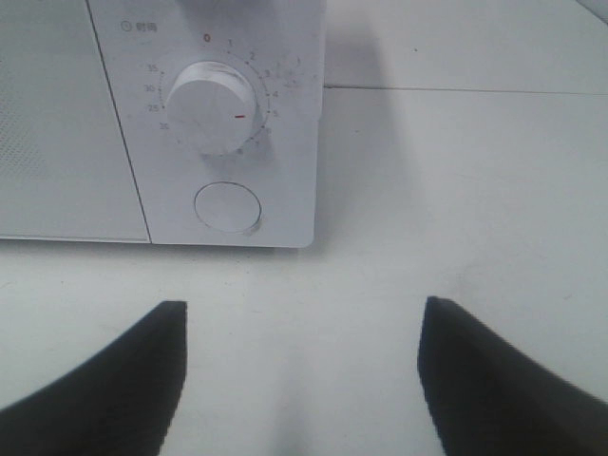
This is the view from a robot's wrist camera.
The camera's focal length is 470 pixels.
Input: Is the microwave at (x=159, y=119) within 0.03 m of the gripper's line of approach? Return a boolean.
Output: false
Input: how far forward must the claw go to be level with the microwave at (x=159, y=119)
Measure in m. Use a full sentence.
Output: Along the gripper's pointing direction, the microwave at (x=159, y=119) lies ahead of the fingertips by 0.121 m.
